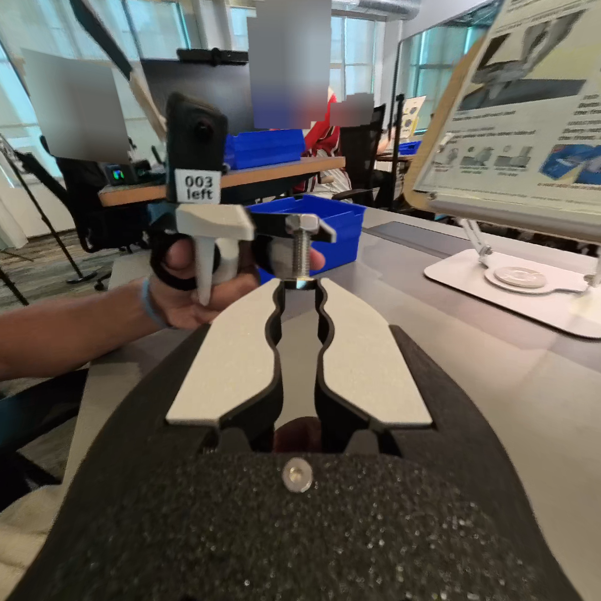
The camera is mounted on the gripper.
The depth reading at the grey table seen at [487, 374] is 0.253 m.
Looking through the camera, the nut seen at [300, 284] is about 0.126 m away.
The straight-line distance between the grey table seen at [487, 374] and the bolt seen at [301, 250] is 0.247 m.
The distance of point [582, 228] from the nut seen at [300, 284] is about 0.287 m.
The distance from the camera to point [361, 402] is 0.067 m.
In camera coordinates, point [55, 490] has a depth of 0.292 m.
